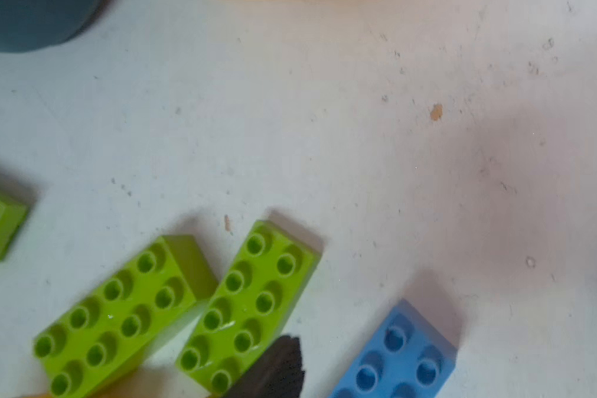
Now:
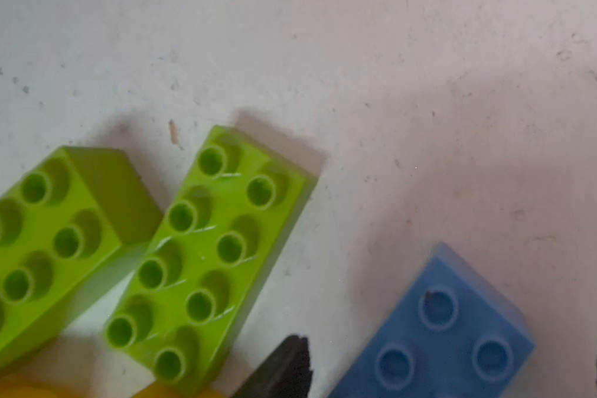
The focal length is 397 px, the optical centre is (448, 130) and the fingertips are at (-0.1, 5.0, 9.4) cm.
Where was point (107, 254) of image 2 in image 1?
[186, 306]
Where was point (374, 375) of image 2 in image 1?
[352, 385]
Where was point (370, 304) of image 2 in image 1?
[352, 341]
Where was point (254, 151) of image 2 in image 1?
[282, 237]
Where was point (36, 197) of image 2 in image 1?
[146, 268]
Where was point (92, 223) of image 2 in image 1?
[178, 285]
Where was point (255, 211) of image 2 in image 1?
[281, 278]
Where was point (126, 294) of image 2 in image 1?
[193, 334]
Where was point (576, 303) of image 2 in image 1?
[491, 341]
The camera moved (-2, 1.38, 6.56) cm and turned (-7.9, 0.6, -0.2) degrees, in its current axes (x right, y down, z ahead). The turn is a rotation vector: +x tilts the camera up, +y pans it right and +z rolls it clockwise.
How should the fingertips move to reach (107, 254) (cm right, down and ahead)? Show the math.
Match in image 1: (186, 306)
Lens distortion: small
Without the rotation = (186, 306) rotated by (7.9, -0.6, 0.2) degrees = (193, 244)
Disparity in x = 193 − 107 = 86 px
Pixels from centre = 193 − 448 = -255 px
Depth = (focal length × move right − pixels from centre × move ahead) / disparity = (397 × (-2) − (-255) × 6.56) / 86 = (-794 − (-1672.8)) / 86 = 878.8 / 86 = 10.2 cm
Right of the camera ≈ -8.8 cm
Down from the camera ≈ 3.0 cm
From the fingertips = (right, down, depth) − fingertips = (-8.8, 3.0, 10.2) − (-0.1, 5.0, 9.4) = (-8.7, -2.0, 0.8) cm
Would closing now pinch that exact spot? no
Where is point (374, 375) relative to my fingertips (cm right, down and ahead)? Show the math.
Match in image 1: (352, 385)
Lens distortion: small, but non-square pixels can throw off triangulation
Estimated depth ≈ 9.5 cm
Right of the camera ≈ -1.8 cm
Down from the camera ≈ 5.5 cm
From the fingertips = (right, down, depth) − fingertips = (-1.8, 5.5, 9.5) − (-0.1, 5.0, 9.4) = (-1.7, 0.5, 0.1) cm
Would closing now pinch that exact spot? yes
